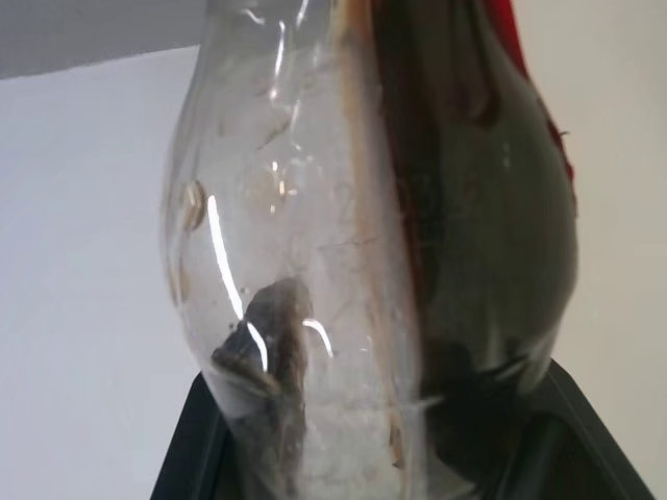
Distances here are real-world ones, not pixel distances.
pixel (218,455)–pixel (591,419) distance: 63 millimeters
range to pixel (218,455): 63 millimeters
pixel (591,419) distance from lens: 71 millimeters
